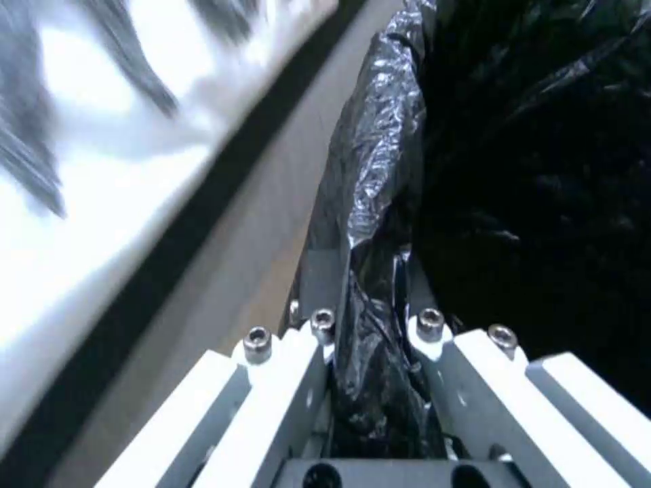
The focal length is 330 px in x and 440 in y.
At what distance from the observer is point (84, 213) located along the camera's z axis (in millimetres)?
204

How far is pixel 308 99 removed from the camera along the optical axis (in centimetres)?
54.2

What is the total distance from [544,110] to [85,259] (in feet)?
0.91

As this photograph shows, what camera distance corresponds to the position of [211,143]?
0.31m

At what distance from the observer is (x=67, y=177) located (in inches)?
7.67

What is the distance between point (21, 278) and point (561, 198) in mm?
314

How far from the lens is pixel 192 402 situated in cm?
7.3

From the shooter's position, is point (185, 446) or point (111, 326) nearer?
point (185, 446)

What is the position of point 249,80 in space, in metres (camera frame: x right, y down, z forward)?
(-0.075, -0.122, 0.333)

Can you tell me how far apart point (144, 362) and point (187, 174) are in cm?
20.1

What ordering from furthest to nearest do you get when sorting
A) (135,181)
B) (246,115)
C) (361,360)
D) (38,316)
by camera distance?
(246,115), (135,181), (38,316), (361,360)

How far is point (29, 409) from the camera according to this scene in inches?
9.44

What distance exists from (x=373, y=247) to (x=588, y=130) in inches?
6.22

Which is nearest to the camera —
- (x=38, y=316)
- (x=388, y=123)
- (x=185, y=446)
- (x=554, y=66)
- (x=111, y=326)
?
(x=185, y=446)

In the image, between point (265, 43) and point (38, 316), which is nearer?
point (38, 316)

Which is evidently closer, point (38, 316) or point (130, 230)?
point (38, 316)

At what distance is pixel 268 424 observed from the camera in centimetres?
6.7

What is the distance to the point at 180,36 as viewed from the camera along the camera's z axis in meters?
0.24

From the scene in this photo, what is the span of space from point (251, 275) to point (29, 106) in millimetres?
388

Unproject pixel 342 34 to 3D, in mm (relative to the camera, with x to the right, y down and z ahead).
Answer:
(33, -282, 597)

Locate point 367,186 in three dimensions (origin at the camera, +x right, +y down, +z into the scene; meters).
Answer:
(0.013, -0.013, 0.104)

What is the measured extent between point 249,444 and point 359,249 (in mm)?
50

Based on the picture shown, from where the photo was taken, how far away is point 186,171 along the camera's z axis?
0.28 meters
